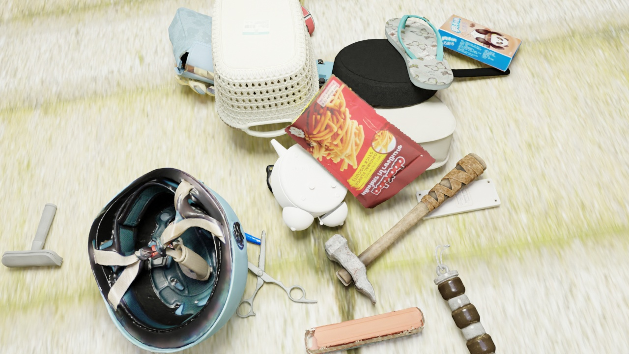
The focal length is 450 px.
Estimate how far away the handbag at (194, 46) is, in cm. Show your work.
Opposite edges: (189, 9), (193, 90)
Physical size ≈ 16.1 cm
Size in the image = √((193 − 189)² + (90 − 9)²) = 81 px
Depth = focal length × physical size / size in the image = 450 × 16.1 / 81 = 89.4 cm
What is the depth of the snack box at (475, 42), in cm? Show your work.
Opposite edges: (440, 26), (513, 56)
Physical size ≈ 15.8 cm
Size in the image = √((513 − 440)² + (56 − 26)²) = 79 px
Depth = focal length × physical size / size in the image = 450 × 15.8 / 79 = 90.0 cm
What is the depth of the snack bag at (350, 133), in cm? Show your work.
Opposite edges: (312, 99), (404, 186)
Physical size ≈ 20.2 cm
Size in the image = √((404 − 312)² + (186 − 99)²) = 127 px
Depth = focal length × physical size / size in the image = 450 × 20.2 / 127 = 71.6 cm
